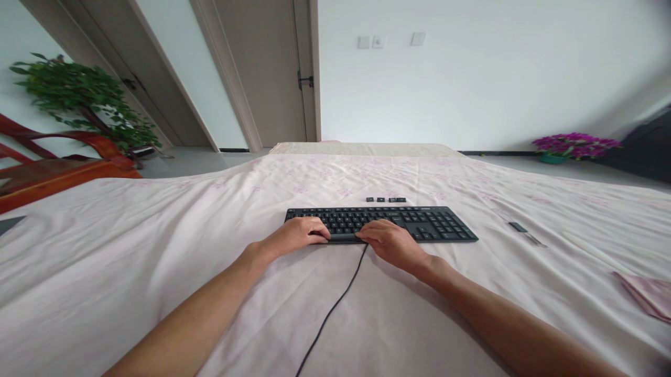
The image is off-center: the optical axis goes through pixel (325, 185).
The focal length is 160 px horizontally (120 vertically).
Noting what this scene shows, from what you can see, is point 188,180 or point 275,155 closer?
point 188,180

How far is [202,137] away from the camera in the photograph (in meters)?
1.969

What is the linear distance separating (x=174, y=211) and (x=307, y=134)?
1861 mm

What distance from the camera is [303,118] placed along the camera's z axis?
187.7 cm

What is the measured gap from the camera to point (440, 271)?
0.246m

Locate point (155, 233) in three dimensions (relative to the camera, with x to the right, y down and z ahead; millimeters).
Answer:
(-407, 152, 393)

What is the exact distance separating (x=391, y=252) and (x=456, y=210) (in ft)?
1.054

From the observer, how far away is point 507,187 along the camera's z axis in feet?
1.819

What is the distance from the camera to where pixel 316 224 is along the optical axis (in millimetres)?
315

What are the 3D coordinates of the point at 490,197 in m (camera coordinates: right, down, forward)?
(0.519, 0.045, 0.510)

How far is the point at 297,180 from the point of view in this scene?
1.967ft

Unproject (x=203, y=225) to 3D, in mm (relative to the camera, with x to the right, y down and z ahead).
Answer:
(-308, 132, 416)

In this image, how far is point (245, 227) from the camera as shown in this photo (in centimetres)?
41.3

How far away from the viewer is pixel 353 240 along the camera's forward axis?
364 mm

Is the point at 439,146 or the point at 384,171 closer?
the point at 384,171

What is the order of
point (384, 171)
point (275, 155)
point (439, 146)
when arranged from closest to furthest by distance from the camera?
point (384, 171) < point (275, 155) < point (439, 146)

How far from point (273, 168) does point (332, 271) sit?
54.7 centimetres

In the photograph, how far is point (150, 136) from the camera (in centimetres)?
180.7

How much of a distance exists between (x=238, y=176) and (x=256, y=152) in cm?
167.2

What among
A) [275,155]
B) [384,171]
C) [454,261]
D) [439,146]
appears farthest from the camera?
[439,146]

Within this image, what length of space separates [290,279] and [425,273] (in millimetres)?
228

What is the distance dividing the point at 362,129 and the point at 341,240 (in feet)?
6.118

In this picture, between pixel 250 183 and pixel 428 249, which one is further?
pixel 250 183
